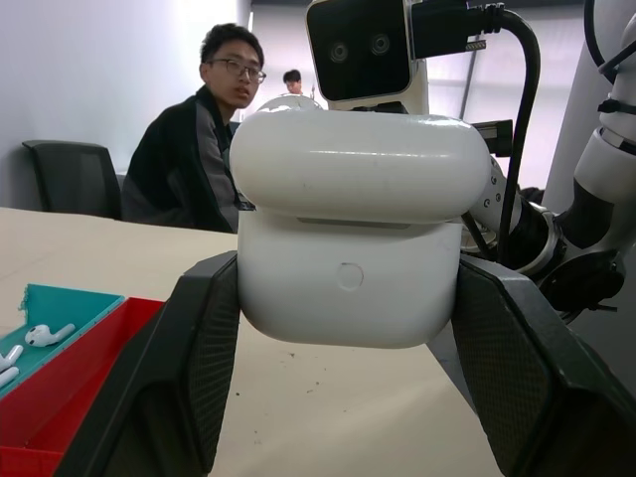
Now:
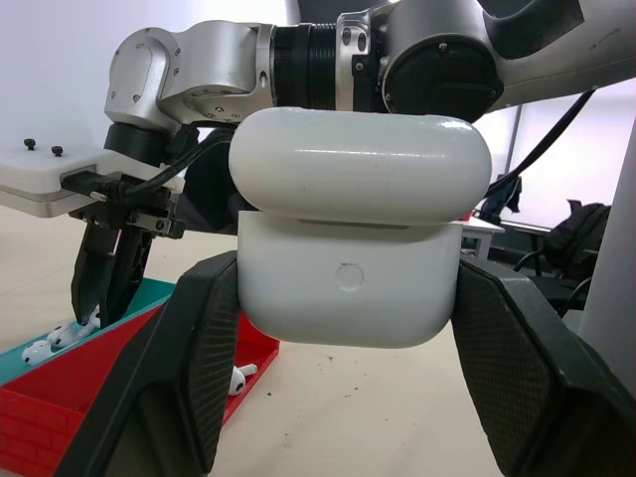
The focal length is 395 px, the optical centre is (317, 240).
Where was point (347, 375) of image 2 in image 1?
[311, 369]
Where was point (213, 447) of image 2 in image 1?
on the gripper
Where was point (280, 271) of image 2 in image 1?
moved
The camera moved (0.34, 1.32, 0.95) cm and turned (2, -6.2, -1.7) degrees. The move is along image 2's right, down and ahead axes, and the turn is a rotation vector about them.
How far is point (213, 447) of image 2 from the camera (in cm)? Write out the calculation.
Match in image 1: it moves with the camera, so can't triangulate
Depth: about 7.2 cm
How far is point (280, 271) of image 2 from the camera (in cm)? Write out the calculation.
Match in image 1: it moved, so can't triangulate
Depth: about 8.6 cm
